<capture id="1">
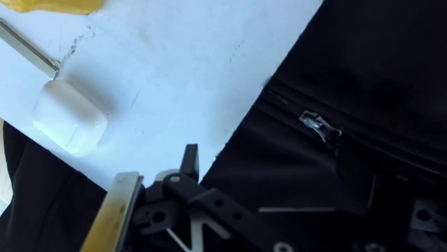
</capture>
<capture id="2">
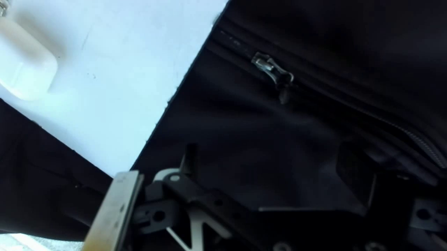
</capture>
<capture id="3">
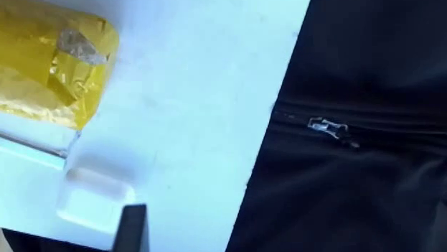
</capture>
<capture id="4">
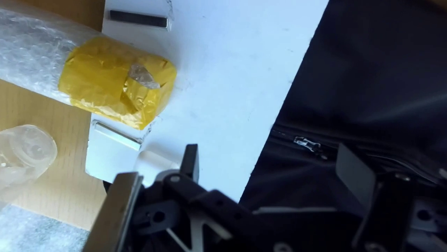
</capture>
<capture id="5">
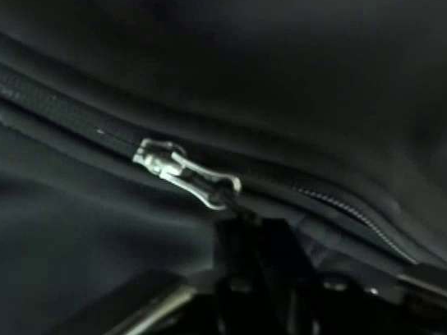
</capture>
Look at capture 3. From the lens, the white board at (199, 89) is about 36.2 cm away.
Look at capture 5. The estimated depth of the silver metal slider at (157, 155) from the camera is 18.0 cm.
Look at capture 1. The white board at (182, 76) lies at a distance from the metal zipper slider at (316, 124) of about 9.4 cm.
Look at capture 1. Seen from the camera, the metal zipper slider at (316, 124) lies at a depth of 16.6 cm.
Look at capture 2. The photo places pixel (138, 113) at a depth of 18.7 cm.
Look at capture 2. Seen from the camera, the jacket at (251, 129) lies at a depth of 18.2 cm.
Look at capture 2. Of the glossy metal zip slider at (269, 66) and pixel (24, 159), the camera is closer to the glossy metal zip slider at (269, 66).
